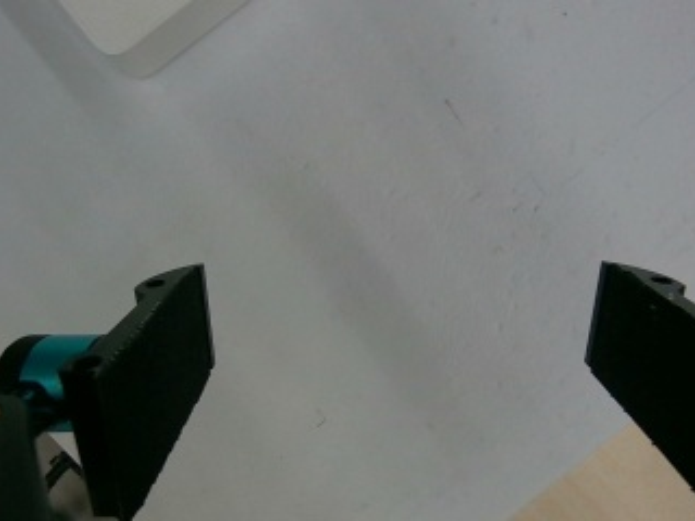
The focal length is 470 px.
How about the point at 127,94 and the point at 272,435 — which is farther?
the point at 272,435

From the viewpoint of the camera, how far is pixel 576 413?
0.767 ft

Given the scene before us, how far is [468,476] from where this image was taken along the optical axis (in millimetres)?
233

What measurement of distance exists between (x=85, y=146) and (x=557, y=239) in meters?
0.217

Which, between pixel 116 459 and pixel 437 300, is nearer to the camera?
pixel 116 459

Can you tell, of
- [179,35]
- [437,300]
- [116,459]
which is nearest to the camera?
[116,459]

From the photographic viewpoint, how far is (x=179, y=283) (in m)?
0.089

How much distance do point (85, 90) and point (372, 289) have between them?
0.151m

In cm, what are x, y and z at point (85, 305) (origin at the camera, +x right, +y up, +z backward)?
(-11.6, -2.0, -20.9)

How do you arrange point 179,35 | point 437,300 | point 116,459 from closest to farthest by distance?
point 116,459 < point 179,35 < point 437,300

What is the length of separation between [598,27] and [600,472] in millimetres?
229

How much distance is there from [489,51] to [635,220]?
0.351ft

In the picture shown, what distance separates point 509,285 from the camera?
22.4 cm

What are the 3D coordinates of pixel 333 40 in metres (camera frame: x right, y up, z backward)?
(-0.006, 0.097, -0.206)

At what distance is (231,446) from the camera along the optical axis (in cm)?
22.1

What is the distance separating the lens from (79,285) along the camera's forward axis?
0.682 feet

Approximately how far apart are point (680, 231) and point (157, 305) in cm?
24.6

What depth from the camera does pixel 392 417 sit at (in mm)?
226

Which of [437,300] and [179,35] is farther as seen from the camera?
[437,300]

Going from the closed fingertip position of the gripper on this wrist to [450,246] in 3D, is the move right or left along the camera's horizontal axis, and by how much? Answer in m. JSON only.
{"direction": "right", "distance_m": 0.039}

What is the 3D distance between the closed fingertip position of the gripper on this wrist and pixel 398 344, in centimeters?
11.6

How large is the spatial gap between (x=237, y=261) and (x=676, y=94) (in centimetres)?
22.0

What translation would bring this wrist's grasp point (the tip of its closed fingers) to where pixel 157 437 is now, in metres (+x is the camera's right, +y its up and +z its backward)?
(-0.040, -0.023, 0.036)

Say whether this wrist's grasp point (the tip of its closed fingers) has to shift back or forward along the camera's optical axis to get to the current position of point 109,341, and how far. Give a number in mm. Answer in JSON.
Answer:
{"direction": "back", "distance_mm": 42}

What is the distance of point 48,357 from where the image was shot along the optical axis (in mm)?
74

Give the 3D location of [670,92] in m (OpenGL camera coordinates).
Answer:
(0.153, 0.080, -0.221)

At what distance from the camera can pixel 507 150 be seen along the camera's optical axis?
21.8cm
